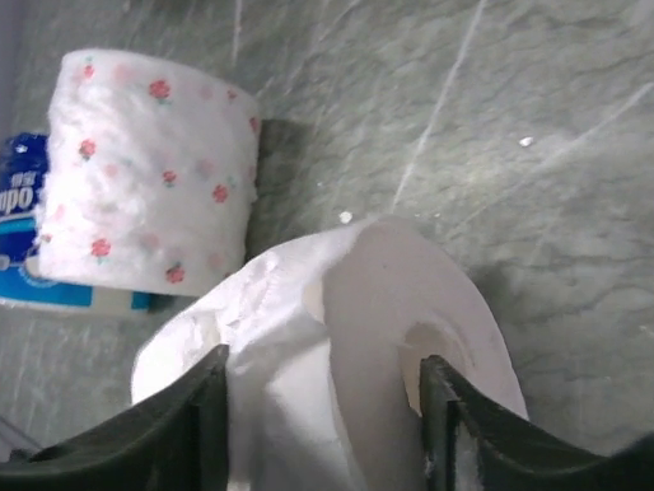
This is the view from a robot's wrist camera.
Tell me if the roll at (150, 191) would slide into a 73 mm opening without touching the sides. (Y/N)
N

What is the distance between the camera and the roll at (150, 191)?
It's 24.2 cm away.

